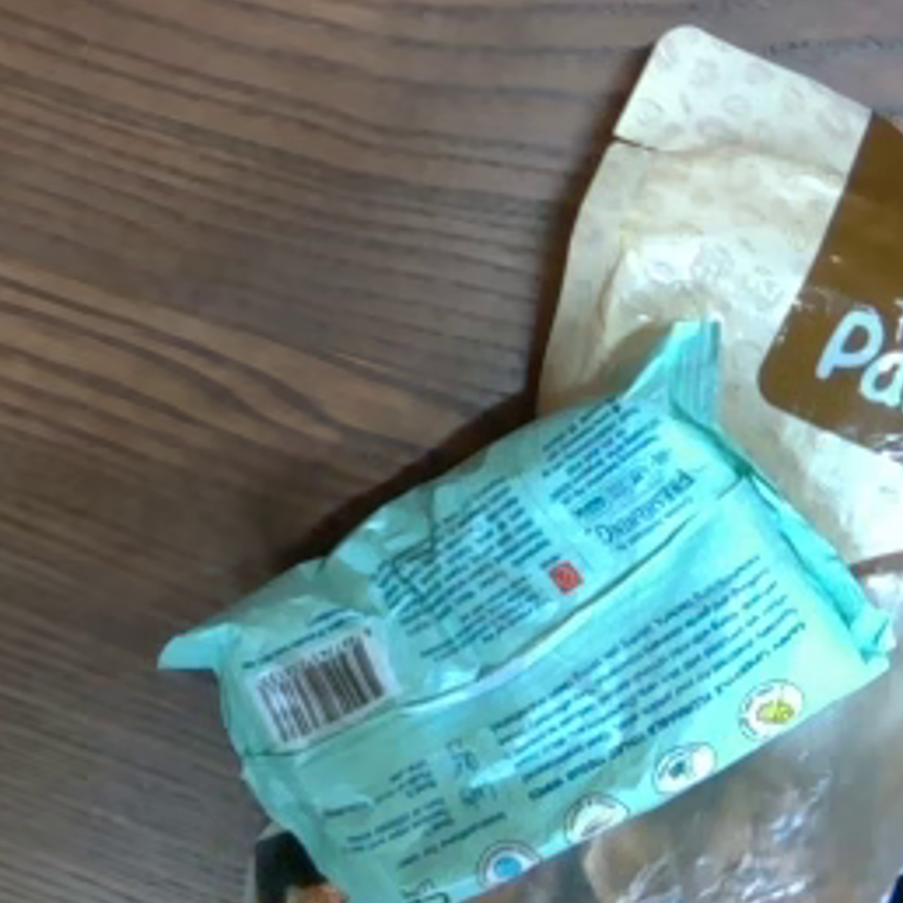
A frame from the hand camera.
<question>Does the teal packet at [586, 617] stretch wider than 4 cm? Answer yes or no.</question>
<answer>Yes</answer>
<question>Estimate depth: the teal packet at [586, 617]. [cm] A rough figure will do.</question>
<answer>21 cm</answer>
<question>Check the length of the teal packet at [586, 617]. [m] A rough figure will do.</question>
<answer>0.11 m</answer>
